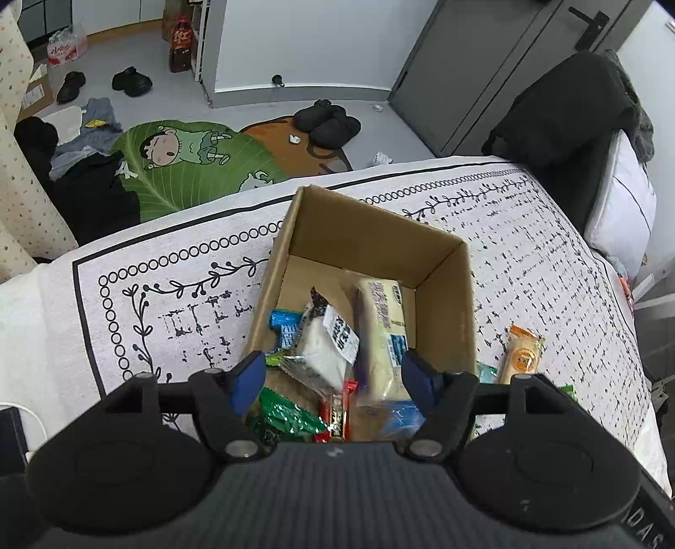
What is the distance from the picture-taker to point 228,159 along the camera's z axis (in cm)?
94.1

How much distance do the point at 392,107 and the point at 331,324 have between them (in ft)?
5.121

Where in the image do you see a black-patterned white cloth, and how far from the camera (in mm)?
[527,237], 453 mm

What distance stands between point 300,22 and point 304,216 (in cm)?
110.2

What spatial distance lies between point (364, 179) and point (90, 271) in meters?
0.338

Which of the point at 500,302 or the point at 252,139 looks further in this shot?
the point at 252,139

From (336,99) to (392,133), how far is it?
1.011ft

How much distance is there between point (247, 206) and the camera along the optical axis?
1.056 ft

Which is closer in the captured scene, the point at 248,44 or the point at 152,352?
the point at 152,352

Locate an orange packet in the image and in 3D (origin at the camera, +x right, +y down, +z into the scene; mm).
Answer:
(523, 355), at (218, 85, 308)

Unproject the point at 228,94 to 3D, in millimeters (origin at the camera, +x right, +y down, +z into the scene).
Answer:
(-416, -738, 1030)

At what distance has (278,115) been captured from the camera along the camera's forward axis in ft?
3.705

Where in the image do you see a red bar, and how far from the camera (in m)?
(338,410), 0.231 m

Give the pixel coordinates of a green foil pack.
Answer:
(287, 416)

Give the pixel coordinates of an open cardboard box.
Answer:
[371, 237]

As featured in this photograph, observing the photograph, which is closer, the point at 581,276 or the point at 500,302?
the point at 500,302

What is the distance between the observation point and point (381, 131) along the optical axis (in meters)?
1.301

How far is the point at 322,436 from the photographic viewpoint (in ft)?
0.681

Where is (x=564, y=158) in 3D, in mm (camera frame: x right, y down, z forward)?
(478, -255, 486)

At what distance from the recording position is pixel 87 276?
22.9cm

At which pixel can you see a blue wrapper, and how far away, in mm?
[285,330], 259 mm

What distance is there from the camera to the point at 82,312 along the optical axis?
0.216m

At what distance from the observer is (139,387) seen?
0.079m
